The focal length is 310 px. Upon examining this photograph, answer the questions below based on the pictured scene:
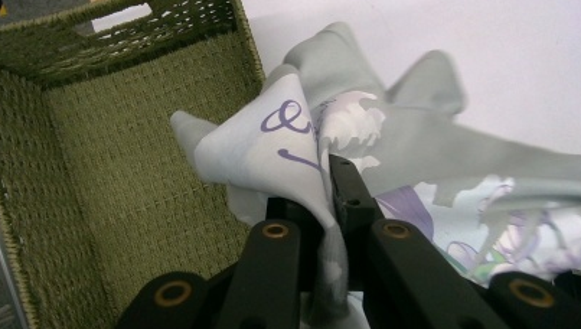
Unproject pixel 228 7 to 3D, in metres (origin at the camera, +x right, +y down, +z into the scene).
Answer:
(-0.071, -0.180, 0.356)

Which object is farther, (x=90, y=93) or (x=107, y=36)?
(x=90, y=93)

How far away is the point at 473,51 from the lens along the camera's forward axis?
0.423 metres

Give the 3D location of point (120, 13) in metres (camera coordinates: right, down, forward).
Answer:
(-0.215, -0.190, 0.387)

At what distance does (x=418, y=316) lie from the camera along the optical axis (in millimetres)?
51

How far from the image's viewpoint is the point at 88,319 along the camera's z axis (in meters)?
0.322

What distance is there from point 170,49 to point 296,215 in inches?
14.44

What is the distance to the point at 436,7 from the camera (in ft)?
1.382

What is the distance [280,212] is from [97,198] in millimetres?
366

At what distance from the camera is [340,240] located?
3.23 inches

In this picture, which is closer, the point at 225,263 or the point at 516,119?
the point at 225,263

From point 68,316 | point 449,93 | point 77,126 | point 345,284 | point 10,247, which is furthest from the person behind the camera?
point 449,93

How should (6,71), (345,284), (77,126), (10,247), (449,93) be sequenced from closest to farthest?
(345,284)
(10,247)
(6,71)
(77,126)
(449,93)

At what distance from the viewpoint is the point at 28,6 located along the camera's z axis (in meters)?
1.041

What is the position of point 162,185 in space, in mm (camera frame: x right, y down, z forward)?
(-157, 26, 379)

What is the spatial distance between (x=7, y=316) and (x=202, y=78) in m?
1.147

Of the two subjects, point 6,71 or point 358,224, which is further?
point 6,71

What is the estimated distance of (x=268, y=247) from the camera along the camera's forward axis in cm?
6.8

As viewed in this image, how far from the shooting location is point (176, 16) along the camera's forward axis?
0.338 m

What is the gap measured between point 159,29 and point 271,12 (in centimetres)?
14.3

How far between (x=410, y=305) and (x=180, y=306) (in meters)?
0.039

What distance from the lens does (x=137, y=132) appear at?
14.92 inches

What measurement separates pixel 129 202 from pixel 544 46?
1.919ft
